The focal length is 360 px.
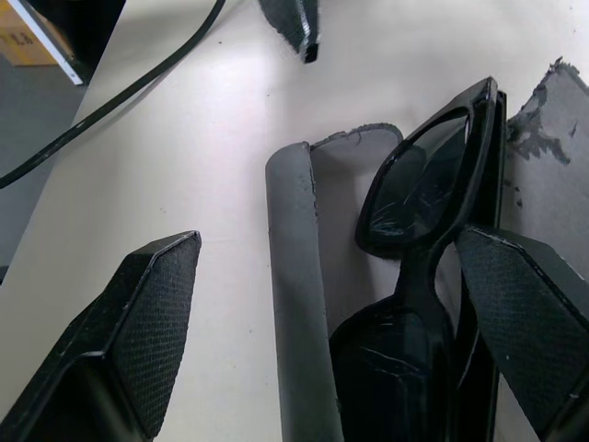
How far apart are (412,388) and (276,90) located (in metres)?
0.175

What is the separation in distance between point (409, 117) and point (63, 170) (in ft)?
0.638

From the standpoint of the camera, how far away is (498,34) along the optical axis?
0.209 meters

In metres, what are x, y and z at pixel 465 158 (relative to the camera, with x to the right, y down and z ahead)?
(0.050, -0.018, 0.104)

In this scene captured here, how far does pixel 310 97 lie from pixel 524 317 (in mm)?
165

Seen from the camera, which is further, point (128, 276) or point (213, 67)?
point (213, 67)

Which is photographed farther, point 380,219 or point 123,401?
point 380,219

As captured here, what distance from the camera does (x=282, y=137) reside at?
0.193 m

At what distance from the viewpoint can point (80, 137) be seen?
0.219 m

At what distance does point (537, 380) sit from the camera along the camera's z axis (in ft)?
0.224

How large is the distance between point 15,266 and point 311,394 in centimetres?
16.9

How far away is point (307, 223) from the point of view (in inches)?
4.70

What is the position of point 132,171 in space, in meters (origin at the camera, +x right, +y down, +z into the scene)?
(-0.086, -0.027, 0.198)

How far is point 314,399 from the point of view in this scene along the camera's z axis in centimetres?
9.0

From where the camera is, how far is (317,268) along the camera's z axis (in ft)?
0.363

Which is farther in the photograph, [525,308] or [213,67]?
[213,67]

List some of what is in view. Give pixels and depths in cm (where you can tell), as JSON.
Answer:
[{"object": "grey case", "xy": [294, 277], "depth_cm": 10.9}, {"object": "black glasses", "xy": [414, 184]}]

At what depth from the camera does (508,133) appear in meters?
0.119
